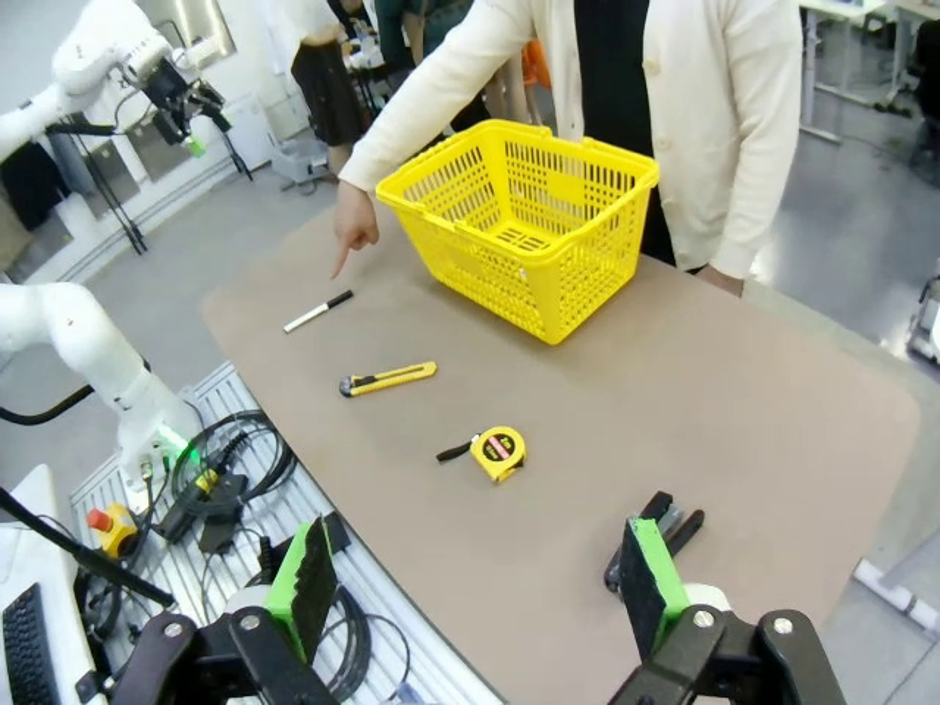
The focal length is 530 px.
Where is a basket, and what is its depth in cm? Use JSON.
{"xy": [523, 219], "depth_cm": 90.9}
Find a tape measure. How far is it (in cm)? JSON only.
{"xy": [497, 448], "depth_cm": 61.6}
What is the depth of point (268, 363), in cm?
84.4
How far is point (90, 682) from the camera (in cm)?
57.6
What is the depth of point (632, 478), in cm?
56.7
